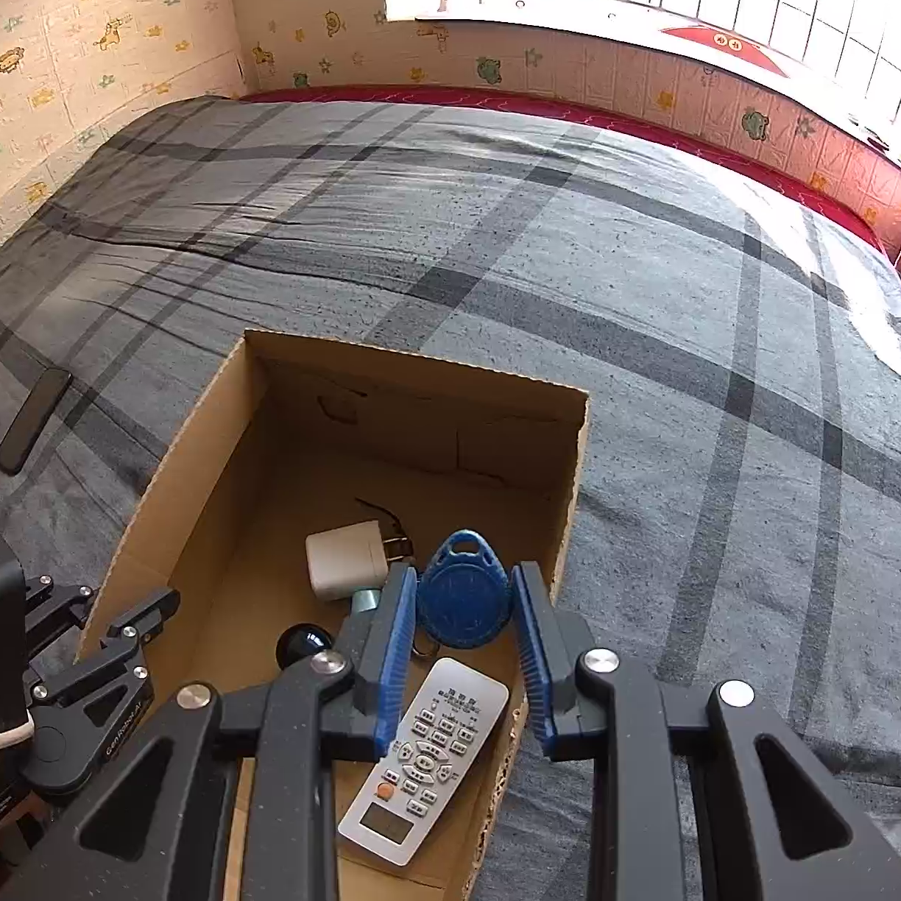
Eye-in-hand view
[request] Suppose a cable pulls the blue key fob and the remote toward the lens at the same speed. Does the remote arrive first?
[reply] no
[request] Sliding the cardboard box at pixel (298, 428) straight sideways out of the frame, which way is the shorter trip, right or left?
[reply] left
